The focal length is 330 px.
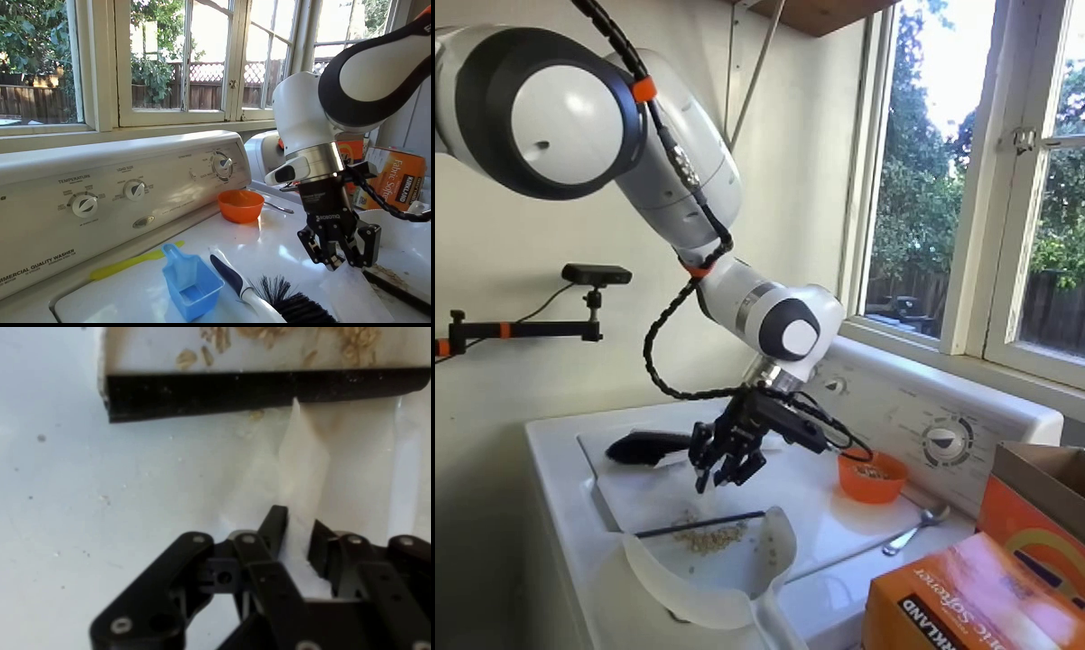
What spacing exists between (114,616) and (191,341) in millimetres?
100

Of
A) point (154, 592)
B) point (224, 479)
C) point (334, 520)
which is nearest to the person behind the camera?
point (154, 592)

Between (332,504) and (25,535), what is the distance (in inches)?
6.67

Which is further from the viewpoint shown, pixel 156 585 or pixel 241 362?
pixel 241 362

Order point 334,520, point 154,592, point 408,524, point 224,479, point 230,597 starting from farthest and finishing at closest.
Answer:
point 408,524 > point 334,520 > point 224,479 > point 230,597 > point 154,592

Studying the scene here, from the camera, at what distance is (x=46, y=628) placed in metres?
0.140

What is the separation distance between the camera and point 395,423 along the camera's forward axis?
21.9 centimetres

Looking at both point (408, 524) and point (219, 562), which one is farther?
point (408, 524)

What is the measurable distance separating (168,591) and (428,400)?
226 mm

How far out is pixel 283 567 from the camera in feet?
0.331

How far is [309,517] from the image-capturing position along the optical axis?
148mm

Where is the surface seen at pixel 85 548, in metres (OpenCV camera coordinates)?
(-0.053, 0.024, 0.136)

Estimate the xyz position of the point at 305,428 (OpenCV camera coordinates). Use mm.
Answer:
(46, -30, 167)

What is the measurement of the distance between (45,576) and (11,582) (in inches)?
0.45

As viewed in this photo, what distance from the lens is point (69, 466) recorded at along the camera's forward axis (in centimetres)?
12.3

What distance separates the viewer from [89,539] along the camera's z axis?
5.35 inches

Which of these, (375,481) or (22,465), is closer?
(22,465)

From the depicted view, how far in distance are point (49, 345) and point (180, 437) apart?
5.6 cm

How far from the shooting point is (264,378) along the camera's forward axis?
5.64 inches

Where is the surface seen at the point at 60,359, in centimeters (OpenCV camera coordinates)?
(-5.2, -4.3, 11.2)

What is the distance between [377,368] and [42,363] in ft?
0.530

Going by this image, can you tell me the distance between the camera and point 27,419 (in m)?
0.112

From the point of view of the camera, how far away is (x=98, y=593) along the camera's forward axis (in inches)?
5.75
